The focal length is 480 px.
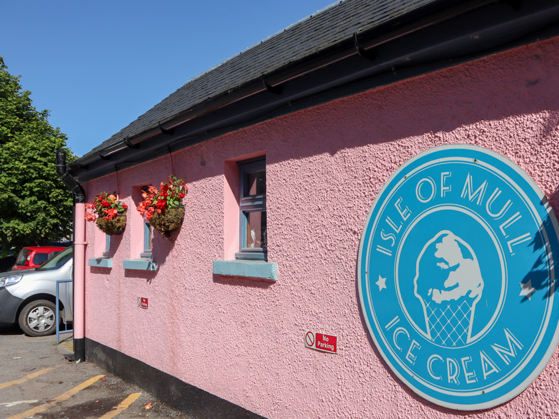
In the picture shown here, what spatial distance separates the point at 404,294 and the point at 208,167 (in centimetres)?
284

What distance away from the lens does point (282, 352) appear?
4051mm

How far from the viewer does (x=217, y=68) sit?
25.5 ft

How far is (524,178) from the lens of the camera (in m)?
2.54

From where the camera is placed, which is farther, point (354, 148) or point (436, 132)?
point (354, 148)

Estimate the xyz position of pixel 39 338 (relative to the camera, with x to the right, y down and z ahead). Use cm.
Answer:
(-541, 291, 1080)

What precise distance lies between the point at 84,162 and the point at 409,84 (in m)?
6.29

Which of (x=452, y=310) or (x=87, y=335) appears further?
(x=87, y=335)

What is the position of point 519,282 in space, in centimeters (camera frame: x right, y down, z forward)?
(126, 39, 254)

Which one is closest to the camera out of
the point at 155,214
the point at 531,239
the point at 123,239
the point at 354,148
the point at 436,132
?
the point at 531,239

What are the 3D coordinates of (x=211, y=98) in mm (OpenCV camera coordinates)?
(-676, -1102, 4761)

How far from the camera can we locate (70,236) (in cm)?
2124

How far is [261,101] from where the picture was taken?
172 inches

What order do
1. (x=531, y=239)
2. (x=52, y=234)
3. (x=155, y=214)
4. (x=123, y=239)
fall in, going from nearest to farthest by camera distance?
(x=531, y=239)
(x=155, y=214)
(x=123, y=239)
(x=52, y=234)

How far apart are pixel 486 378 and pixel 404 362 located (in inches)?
20.7

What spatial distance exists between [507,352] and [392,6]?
297cm

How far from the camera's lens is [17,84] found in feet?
62.6

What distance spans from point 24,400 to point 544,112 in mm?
6857

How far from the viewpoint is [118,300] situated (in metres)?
7.11

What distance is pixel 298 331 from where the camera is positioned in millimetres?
3900

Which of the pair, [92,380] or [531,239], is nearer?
[531,239]

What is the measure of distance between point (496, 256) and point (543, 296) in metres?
0.32

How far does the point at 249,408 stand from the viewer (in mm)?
4373
